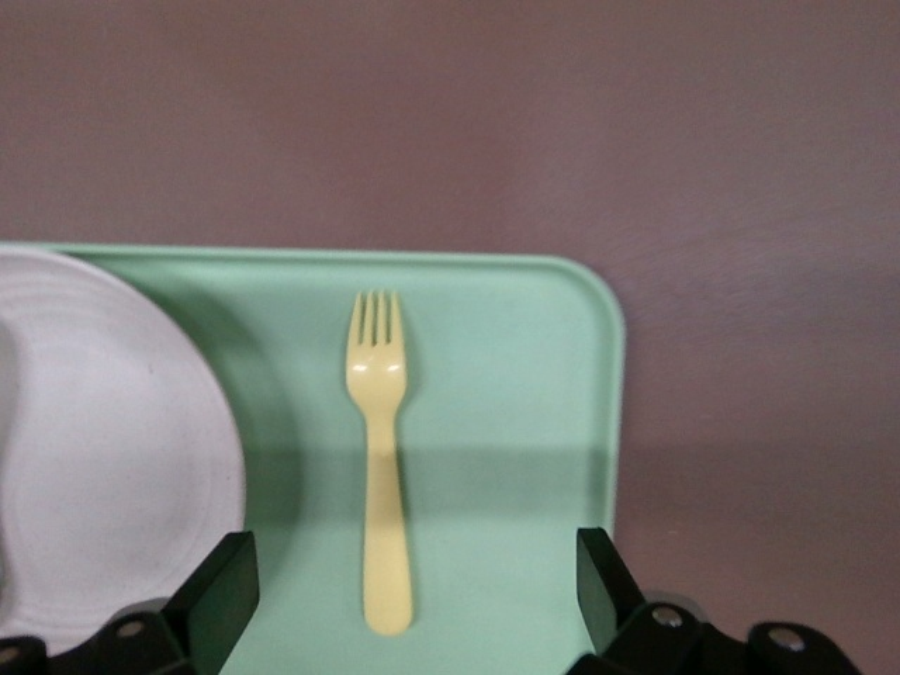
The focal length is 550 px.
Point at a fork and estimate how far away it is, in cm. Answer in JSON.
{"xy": [376, 357], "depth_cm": 23.4}
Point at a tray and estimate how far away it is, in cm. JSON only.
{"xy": [508, 429], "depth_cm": 24.2}
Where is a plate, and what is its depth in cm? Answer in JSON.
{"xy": [123, 457], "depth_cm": 24.9}
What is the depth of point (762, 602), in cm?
24.6
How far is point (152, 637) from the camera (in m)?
0.10
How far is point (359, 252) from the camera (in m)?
0.24
